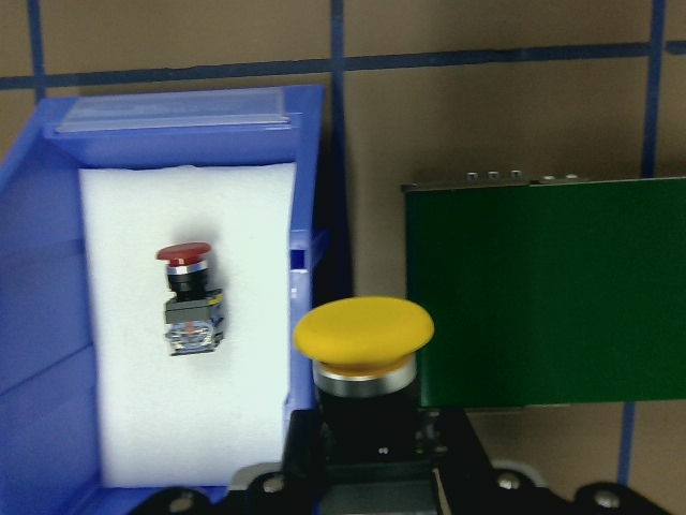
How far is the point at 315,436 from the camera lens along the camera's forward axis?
0.14 metres

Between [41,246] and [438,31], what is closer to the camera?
[41,246]

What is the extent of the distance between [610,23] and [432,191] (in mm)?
199

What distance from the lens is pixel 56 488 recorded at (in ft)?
1.13

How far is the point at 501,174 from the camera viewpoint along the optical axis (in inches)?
15.33

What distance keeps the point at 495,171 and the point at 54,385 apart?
358mm

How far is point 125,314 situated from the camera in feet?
1.27

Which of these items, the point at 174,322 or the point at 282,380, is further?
the point at 282,380

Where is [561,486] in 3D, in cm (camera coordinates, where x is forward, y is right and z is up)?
(42.7, 18.5, -19.5)

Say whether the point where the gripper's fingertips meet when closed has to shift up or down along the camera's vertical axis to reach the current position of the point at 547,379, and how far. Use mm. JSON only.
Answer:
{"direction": "down", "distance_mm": 24}

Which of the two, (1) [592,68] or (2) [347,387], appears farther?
(1) [592,68]

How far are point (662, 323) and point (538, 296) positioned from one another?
86mm

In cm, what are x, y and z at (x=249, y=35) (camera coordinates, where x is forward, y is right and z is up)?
(38.2, -7.4, 17.2)

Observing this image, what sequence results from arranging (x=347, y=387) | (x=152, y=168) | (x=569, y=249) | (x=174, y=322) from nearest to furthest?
(x=347, y=387) → (x=569, y=249) → (x=174, y=322) → (x=152, y=168)

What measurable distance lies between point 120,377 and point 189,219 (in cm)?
13.9

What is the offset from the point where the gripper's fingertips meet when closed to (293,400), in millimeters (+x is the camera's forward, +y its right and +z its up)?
(117, -42, -21)

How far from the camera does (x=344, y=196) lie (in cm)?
39.7

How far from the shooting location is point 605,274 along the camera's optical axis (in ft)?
1.08

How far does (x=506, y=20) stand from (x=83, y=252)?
14.37 inches

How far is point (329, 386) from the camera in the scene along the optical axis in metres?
0.14

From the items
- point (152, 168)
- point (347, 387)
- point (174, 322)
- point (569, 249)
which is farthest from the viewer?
point (152, 168)

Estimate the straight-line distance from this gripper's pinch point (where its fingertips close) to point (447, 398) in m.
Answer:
0.20

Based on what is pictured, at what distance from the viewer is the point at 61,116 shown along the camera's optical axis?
0.34m

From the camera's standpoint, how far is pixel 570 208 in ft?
1.06

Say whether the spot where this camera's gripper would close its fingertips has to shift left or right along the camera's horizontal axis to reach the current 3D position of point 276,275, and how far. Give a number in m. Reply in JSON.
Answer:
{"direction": "left", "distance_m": 0.065}

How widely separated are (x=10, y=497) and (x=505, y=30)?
0.46 m

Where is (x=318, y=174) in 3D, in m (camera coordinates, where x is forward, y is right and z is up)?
(0.395, -0.021, 0.068)
